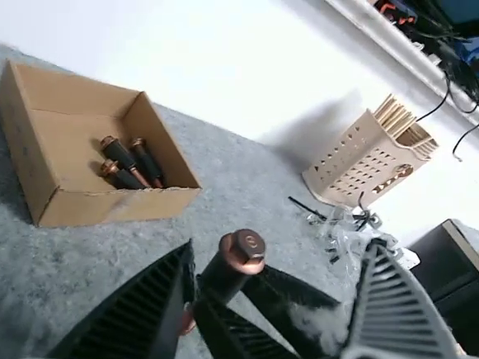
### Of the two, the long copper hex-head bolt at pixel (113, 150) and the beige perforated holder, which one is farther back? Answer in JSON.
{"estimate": "beige perforated holder"}

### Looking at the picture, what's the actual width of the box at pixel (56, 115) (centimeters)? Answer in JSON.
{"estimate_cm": 15.5}

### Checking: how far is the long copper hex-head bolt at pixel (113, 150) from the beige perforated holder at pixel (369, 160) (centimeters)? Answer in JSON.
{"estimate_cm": 42.3}

